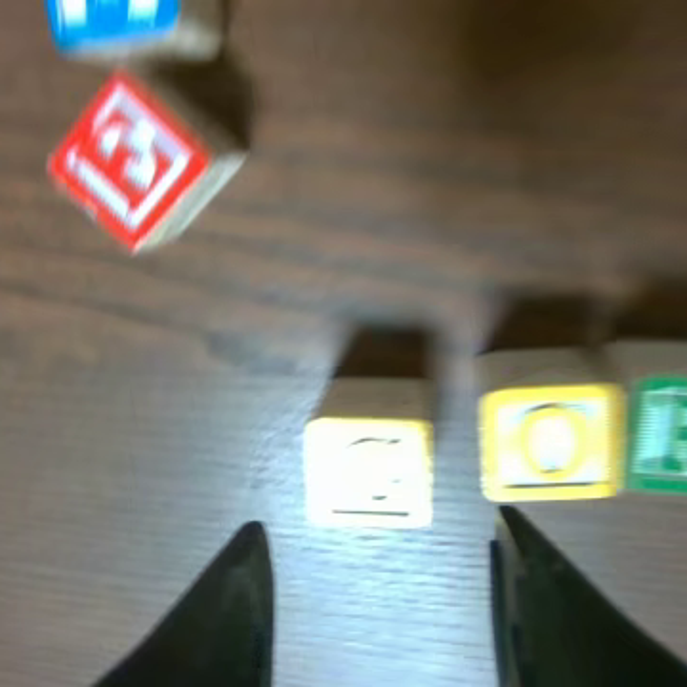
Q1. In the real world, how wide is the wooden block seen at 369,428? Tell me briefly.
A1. About 32 mm across.

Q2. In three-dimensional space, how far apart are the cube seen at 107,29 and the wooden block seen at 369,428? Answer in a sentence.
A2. That's roughly 108 mm.

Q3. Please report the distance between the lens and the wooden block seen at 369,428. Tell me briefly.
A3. Close to 154 mm.

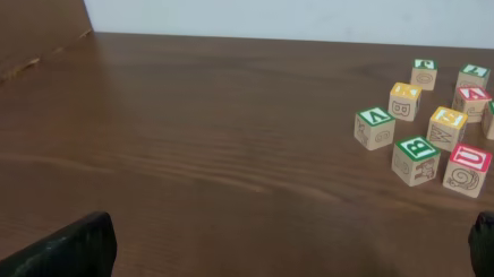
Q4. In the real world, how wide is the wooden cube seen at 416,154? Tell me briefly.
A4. About 40 mm across.

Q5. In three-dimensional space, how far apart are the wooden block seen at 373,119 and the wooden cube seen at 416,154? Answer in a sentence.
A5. That's roughly 62 mm.

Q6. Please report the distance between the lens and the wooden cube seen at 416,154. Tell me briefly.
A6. Close to 322 mm.

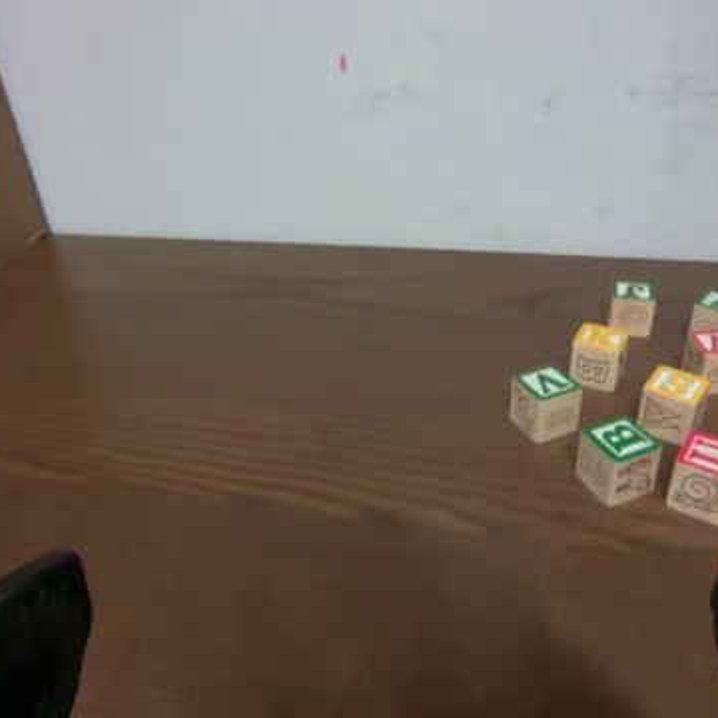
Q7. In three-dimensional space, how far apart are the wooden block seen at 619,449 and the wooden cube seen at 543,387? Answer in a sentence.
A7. That's roughly 62 mm.

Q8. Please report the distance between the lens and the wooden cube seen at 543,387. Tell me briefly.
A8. Close to 369 mm.

